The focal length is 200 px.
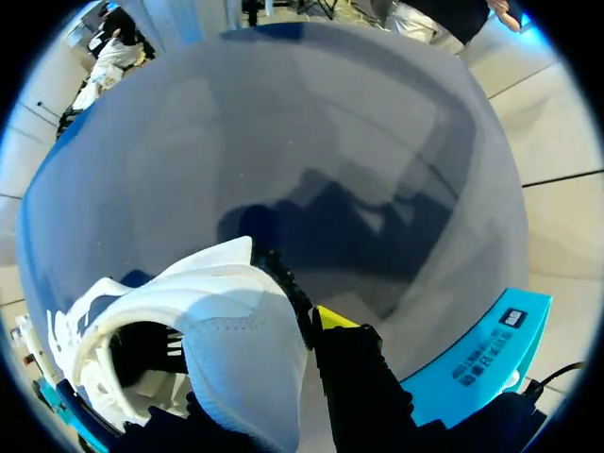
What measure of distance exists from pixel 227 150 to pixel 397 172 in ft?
0.659

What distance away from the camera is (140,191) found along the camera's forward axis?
179 mm

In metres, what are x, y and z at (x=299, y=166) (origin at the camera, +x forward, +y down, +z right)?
(0.203, -0.068, -0.001)

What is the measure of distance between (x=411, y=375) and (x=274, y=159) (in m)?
0.361

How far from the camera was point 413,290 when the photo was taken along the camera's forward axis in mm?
216

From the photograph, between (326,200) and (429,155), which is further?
(429,155)

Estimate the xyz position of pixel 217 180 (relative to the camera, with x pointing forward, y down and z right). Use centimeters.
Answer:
(19.2, -5.3, -8.6)

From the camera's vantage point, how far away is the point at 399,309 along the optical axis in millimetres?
213

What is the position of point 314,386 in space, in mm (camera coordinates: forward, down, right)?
(197, 197, 18)

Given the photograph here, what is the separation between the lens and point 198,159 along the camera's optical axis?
190mm

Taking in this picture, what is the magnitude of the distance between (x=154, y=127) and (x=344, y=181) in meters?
0.253

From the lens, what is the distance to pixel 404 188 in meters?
0.219

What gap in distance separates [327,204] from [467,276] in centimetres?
26.3

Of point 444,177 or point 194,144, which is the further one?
point 444,177

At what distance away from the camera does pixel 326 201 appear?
20.5 cm

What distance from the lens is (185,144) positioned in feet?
0.616

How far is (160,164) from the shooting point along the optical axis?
0.183m

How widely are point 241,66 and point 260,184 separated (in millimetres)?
186

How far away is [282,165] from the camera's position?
0.659 ft

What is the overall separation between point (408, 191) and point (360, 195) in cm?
6.9
